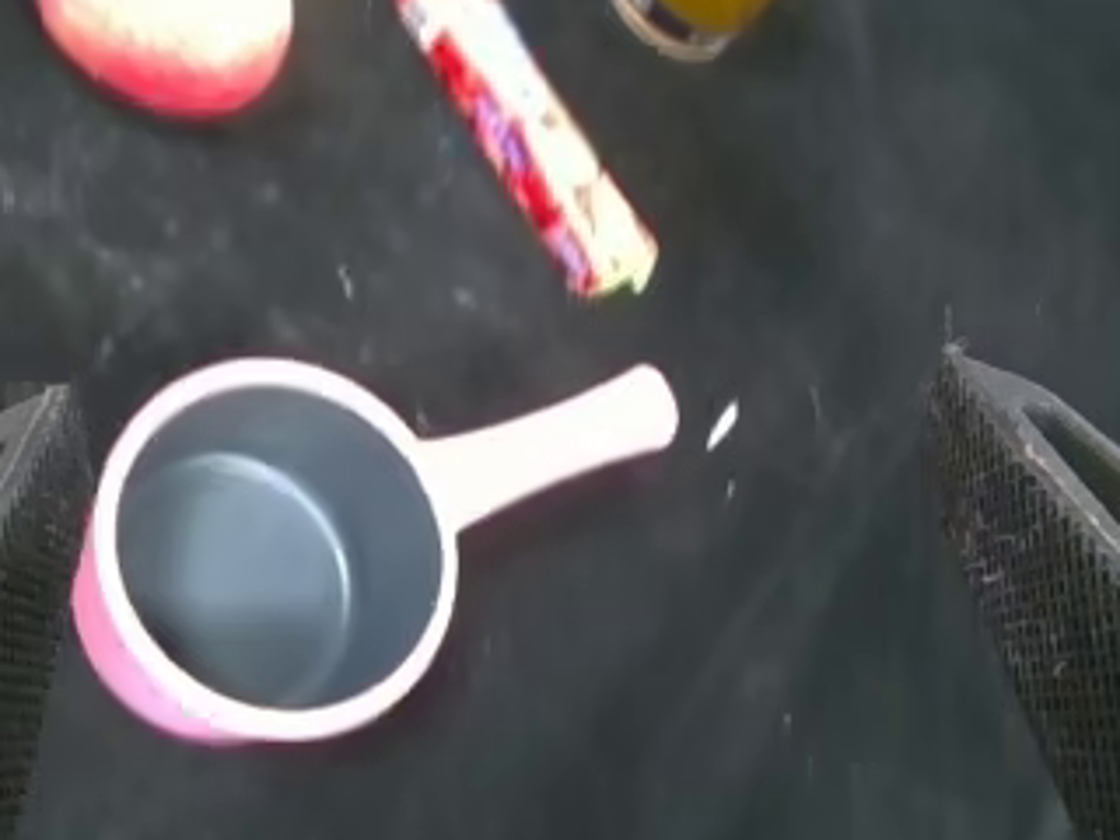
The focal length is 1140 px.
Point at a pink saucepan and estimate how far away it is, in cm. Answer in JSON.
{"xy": [281, 509], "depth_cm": 32.0}
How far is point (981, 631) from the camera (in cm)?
42.8
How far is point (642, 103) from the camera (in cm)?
44.1
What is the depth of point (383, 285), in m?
0.361
